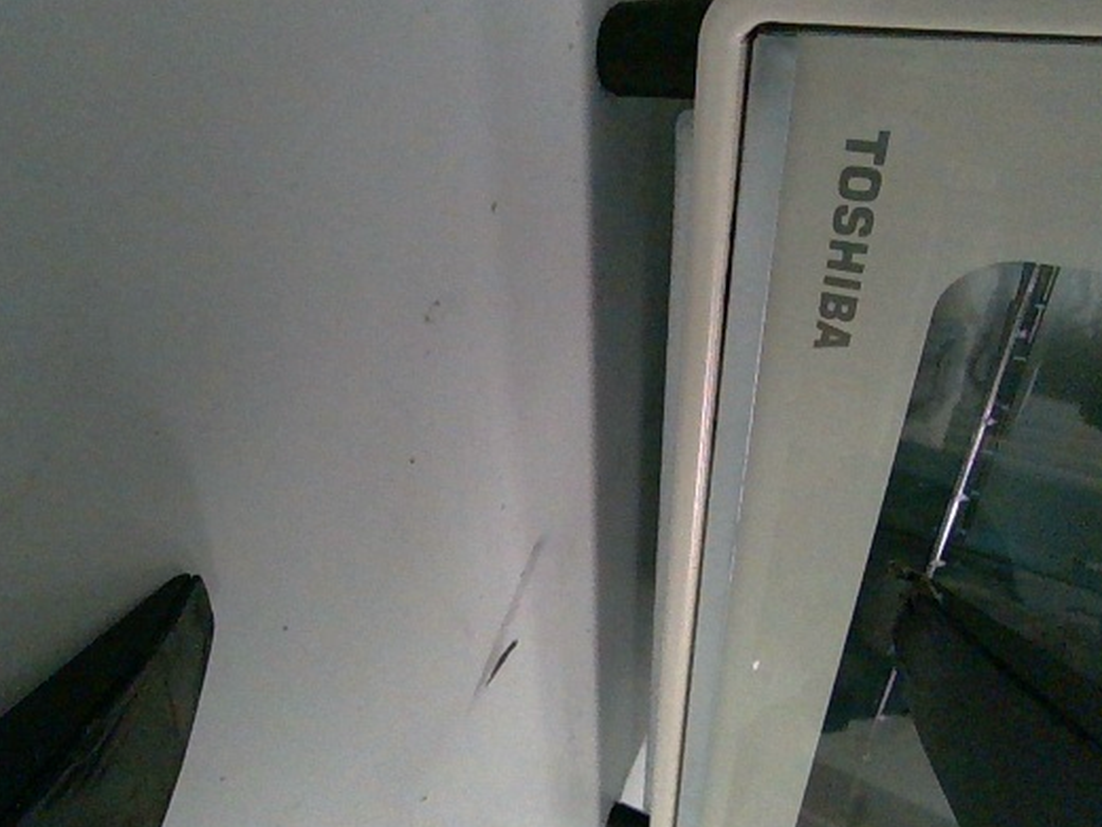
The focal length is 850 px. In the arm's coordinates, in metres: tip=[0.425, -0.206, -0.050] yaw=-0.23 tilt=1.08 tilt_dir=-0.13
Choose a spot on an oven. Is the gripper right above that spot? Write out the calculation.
Oven: at (836, 415)
Going straight down, the gripper lands at: (302, 507)
Gap right in the picture: about 0.083 m
Gap up in the picture: about -0.005 m, after correcting for the viewing angle (in raw pixels, the point is above the landing spot)
Picture right, in the arm's axes = (cos(yaw), sin(yaw)) = (cos(-0.23), sin(-0.23)) = (0.974, -0.228)
Picture up, in the arm's axes = (-sin(yaw), cos(yaw)) = (0.228, 0.974)
Move = gap right * picture right + gap up * picture up = 0.083 * (0.974, -0.228) + (-0.005) * (0.228, 0.974) = (0.080, -0.024) m
Goal = tip + move = (0.425, -0.206) + (0.080, -0.024) = (0.505, -0.230) m
Length of the move = sqrt(0.080^2 + (-0.024)^2) = 0.084 m
Lined up (within 0.02 m)? 0.084 >= 0.02, so no
